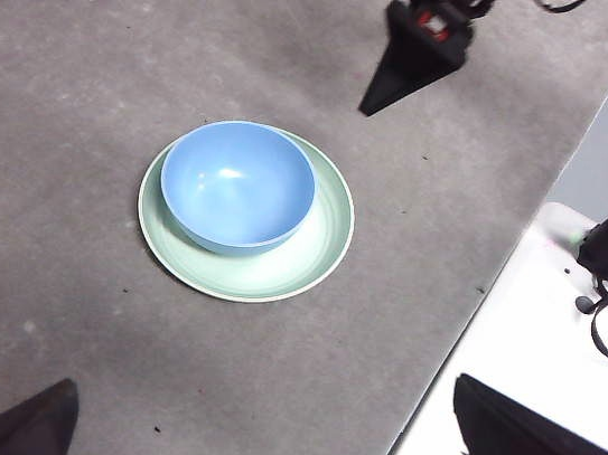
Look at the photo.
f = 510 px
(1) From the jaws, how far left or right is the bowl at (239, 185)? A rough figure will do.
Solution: left 3 cm
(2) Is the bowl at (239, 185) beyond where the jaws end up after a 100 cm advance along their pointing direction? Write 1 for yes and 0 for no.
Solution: 0
